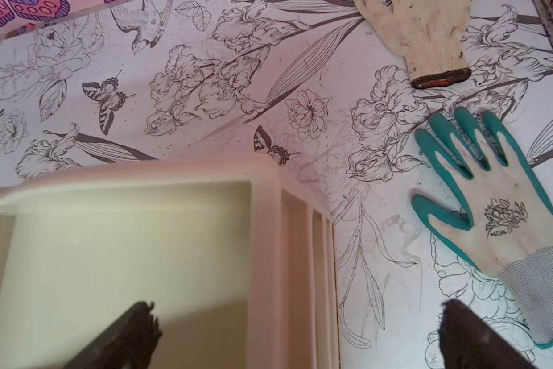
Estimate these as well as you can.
> Range to the teal glove? A rough figure will do. Tell me briefly.
Somewhere near 302 millimetres.
> What's the sideways correction so the jaws line up with the teal glove? A rough figure will do. Answer in a sentence.
I'd say 207 millimetres right.
